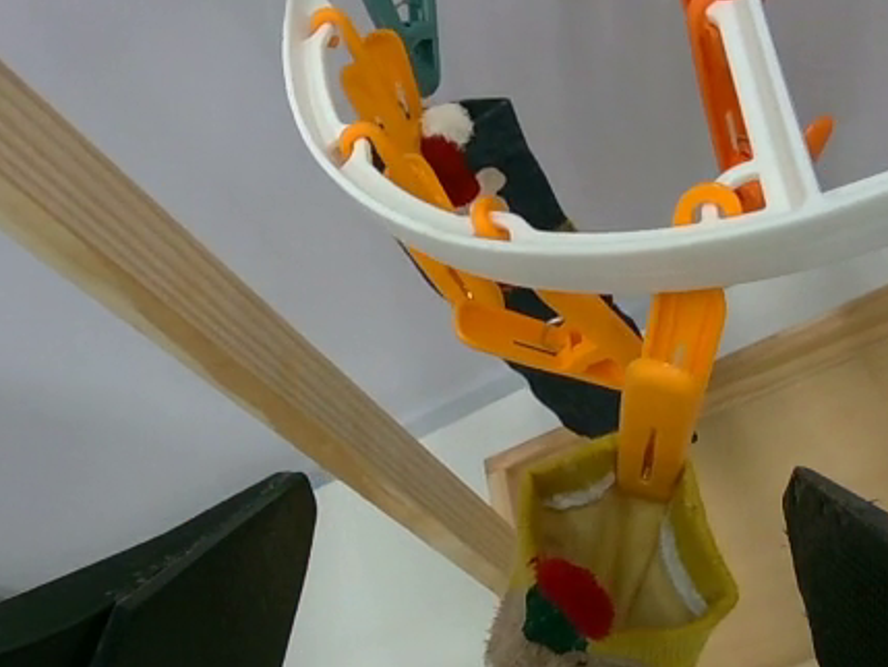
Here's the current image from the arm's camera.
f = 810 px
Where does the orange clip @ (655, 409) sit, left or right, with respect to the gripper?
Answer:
right
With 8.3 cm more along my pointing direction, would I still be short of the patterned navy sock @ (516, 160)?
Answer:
yes
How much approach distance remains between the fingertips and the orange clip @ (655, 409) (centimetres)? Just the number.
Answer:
2.7
